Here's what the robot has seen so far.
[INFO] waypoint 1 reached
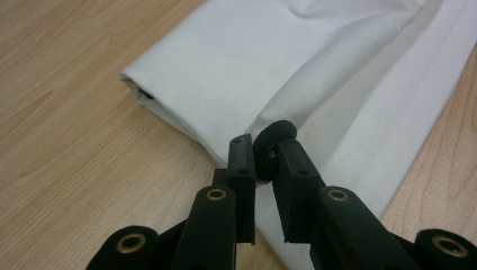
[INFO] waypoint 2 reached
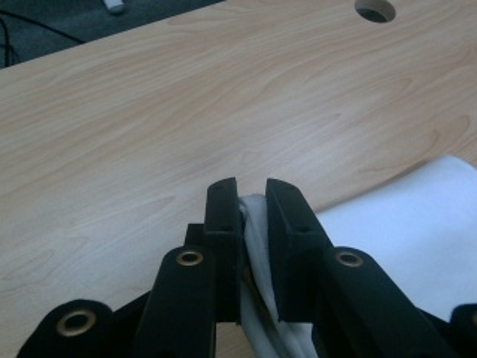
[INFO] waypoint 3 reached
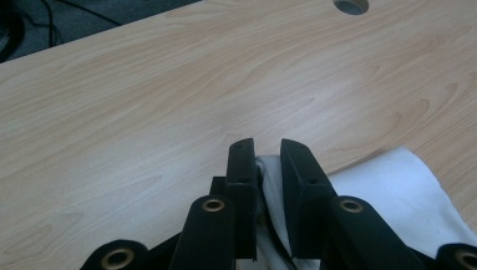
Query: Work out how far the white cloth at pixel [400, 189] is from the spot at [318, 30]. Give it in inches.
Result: 8.3 inches.
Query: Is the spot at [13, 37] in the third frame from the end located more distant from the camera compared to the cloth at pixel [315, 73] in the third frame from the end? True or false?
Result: True.
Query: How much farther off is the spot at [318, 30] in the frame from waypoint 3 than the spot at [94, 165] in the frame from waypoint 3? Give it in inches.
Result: 3.6 inches.
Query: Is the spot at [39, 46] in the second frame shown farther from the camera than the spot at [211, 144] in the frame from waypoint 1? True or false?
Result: True.
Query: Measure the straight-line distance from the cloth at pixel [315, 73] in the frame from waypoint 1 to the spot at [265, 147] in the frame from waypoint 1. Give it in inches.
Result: 3.0 inches.
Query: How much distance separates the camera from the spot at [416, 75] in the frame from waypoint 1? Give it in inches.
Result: 6.6 inches.
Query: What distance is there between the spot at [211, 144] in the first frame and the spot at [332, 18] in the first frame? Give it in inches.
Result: 5.7 inches.
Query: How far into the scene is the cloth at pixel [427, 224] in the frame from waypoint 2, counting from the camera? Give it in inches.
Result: 9.9 inches.
